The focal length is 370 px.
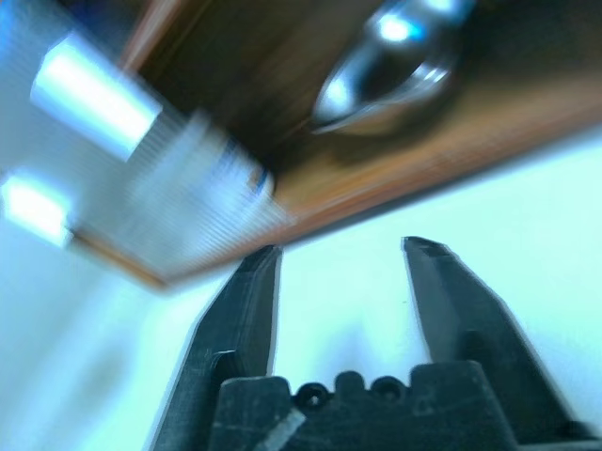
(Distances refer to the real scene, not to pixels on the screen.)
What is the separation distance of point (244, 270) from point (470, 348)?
2.04 inches

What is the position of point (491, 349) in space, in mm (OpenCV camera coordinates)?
(36, 23, 67)

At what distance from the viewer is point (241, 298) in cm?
8.0

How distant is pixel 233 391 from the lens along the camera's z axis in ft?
0.199

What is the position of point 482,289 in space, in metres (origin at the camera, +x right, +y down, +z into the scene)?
(0.040, 0.014, 0.079)

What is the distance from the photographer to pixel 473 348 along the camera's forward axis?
0.070 meters

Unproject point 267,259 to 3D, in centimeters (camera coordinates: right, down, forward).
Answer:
(-0.7, 0.9, 9.6)

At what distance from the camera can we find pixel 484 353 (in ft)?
0.222

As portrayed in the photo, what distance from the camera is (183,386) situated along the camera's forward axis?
6.4 cm

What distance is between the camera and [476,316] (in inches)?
2.85

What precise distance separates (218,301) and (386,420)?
0.040m

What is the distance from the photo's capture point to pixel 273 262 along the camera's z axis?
99mm

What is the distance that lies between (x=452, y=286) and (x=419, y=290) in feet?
0.060

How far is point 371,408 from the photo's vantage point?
60mm

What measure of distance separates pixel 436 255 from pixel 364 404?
45mm

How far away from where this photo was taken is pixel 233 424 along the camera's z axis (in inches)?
2.27
